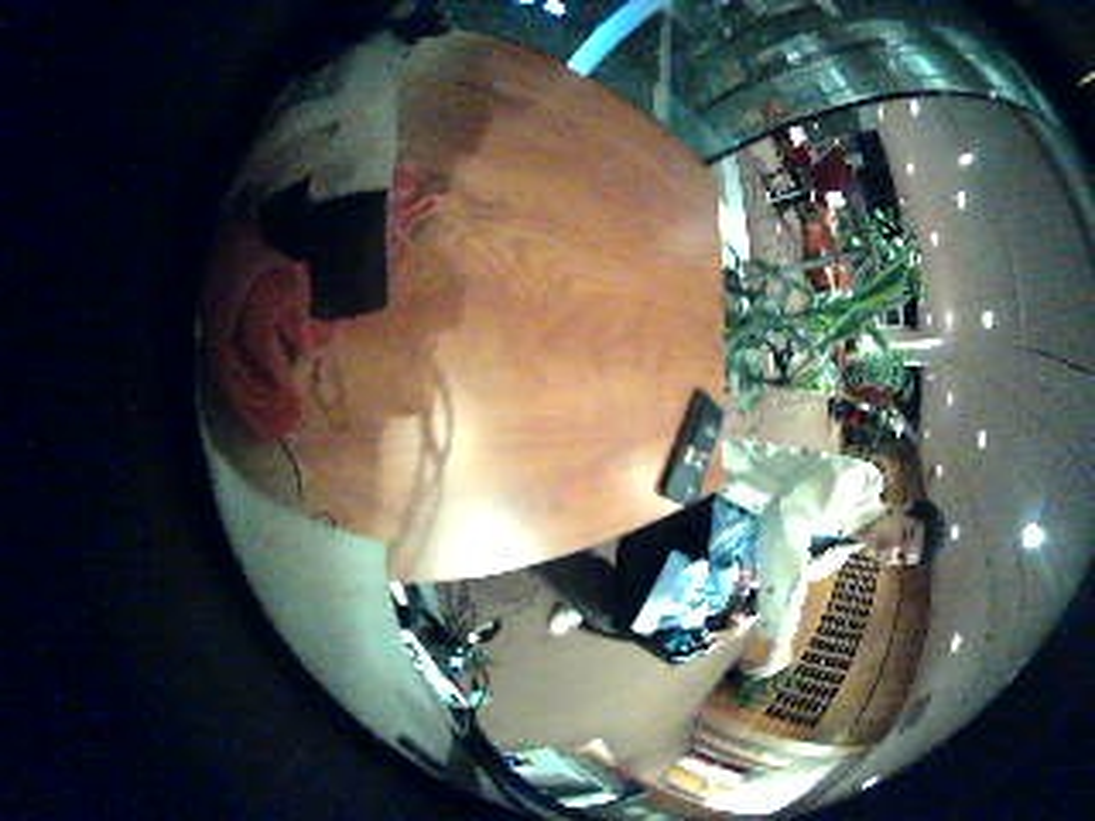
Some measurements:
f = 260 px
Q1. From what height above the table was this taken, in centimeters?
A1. 22.2

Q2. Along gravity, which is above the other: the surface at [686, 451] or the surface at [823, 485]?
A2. surface at [823, 485]

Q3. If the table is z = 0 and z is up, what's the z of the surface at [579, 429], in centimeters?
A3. 0.0

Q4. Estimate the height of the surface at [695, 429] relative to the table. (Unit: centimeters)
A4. 1.7

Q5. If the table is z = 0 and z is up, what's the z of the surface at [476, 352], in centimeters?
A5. 0.0

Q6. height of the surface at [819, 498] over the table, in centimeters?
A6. 12.9

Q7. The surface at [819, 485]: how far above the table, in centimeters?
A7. 12.4

